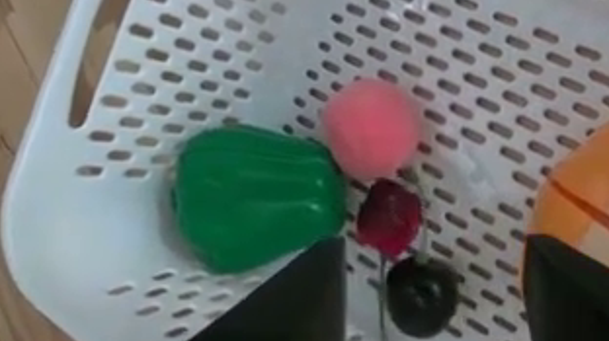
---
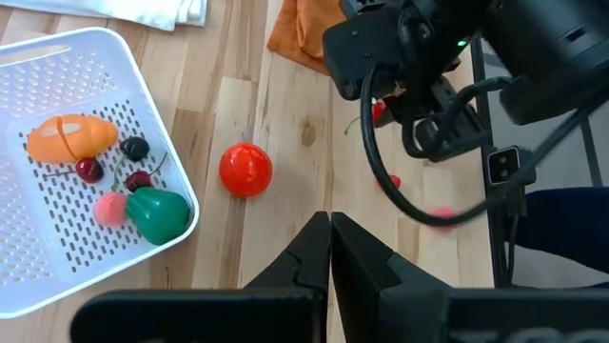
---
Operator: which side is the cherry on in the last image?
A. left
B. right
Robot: A
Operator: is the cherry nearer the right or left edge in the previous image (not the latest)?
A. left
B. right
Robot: B
